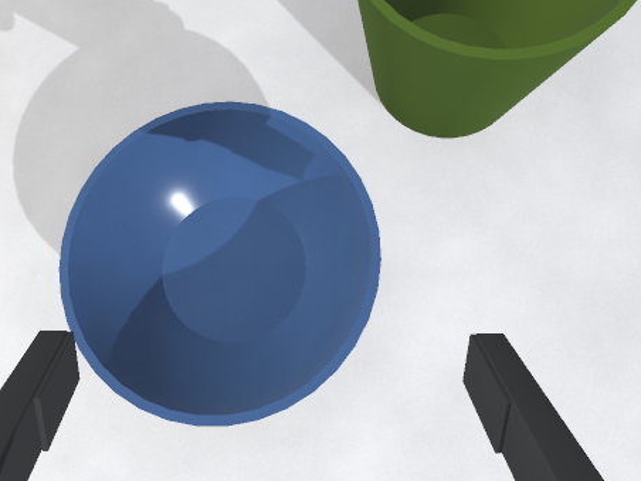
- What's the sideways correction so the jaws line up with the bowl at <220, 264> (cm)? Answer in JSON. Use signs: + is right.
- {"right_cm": -1.9}
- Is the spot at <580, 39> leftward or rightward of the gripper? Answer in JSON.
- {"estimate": "right"}
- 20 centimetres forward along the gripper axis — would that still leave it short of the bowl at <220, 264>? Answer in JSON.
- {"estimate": false}
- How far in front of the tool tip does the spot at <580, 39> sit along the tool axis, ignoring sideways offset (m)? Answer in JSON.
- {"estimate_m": 0.032}
